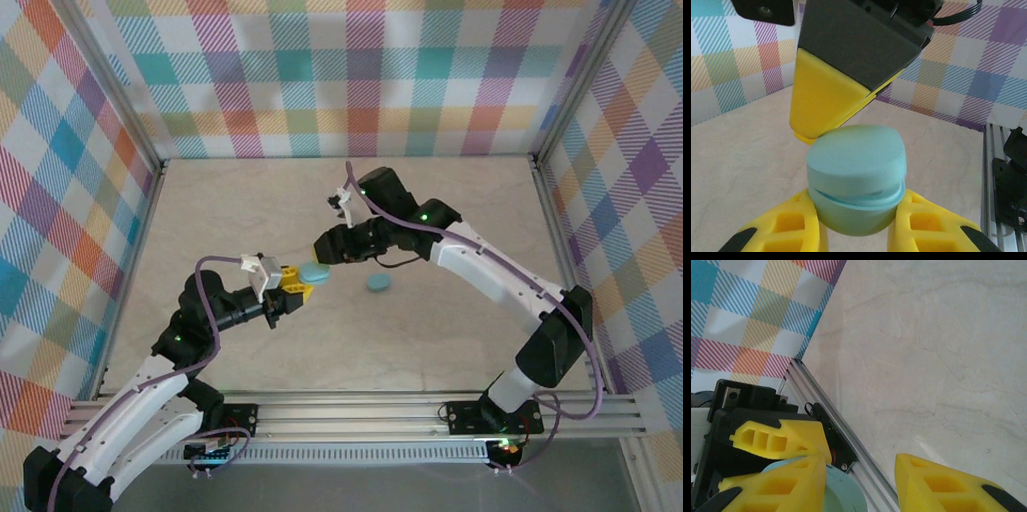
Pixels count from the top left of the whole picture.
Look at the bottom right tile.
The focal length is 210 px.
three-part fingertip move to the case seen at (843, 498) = Left by 0.7 centimetres, then down by 1.5 centimetres, then back by 0.6 centimetres
